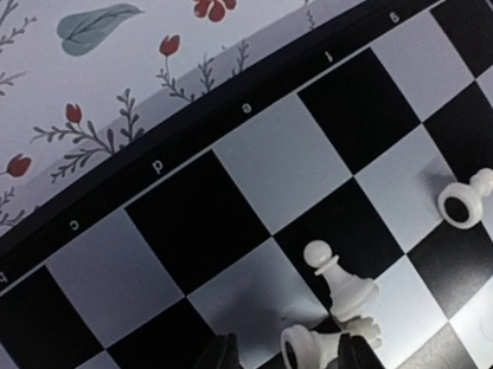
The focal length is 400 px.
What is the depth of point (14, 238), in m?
0.10
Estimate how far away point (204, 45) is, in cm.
13.9
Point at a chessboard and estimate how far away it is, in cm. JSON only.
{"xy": [71, 331], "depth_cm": 10.2}
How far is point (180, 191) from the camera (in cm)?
11.5
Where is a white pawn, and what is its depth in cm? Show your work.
Pixel: (353, 290)
Edge pixels: (303, 254), (363, 307)
Span in the image = √((363 - 303)² + (307 - 254)²) = 80 px
Actual span ≈ 2.3 cm
Distance from the camera = focal length × actual span / span in the image = 400 × 2.3 / 80 = 11.5 cm
